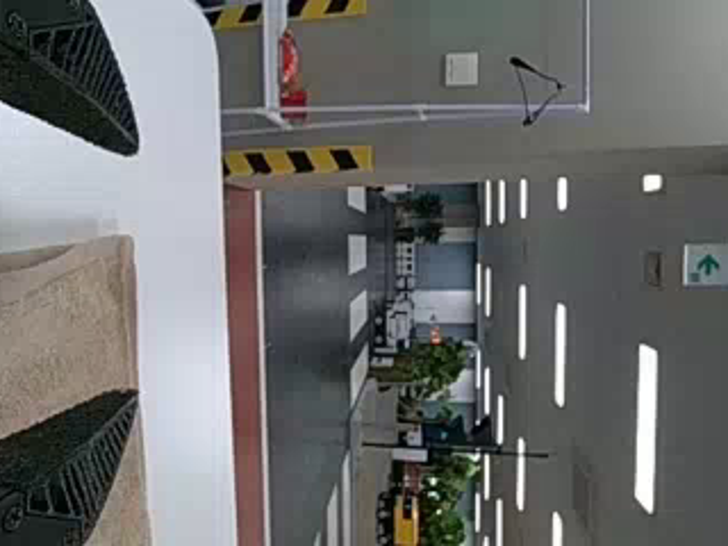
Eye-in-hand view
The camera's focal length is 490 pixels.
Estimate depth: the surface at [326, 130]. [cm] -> approximately 204.1 cm
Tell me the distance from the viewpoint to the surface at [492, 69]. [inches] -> approximately 76.9 in
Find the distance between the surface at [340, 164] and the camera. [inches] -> approximately 81.6 in
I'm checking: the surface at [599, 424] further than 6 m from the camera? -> nope
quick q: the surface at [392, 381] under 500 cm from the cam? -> nope
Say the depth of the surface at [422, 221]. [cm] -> approximately 1096.1 cm
